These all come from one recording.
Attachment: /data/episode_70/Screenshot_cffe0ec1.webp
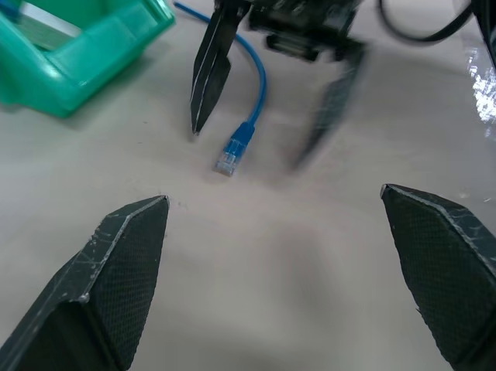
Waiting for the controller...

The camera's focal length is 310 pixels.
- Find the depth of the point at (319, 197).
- 154 millimeters
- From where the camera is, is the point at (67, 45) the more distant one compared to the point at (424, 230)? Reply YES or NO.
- YES
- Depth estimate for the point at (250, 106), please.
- 197 millimeters
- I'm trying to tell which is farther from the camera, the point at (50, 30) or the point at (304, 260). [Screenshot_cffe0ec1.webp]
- the point at (50, 30)
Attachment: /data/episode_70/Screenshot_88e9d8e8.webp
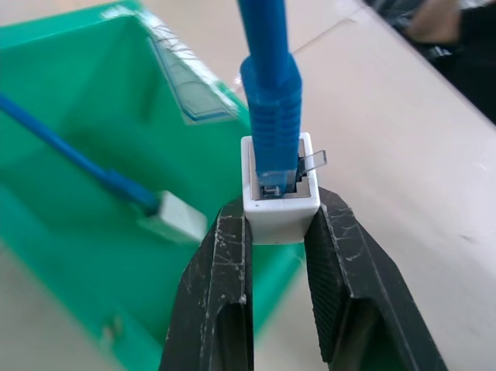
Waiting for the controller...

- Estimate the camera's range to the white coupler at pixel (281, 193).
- 79 millimeters
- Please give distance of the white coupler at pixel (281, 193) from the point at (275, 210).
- 5 millimeters
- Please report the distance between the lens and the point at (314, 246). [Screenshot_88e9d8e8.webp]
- 78 millimeters
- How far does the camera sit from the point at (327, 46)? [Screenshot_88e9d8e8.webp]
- 391 millimeters
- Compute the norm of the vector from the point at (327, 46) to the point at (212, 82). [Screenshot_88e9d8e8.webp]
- 284 millimeters
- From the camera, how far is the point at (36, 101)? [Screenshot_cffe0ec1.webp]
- 176 millimeters
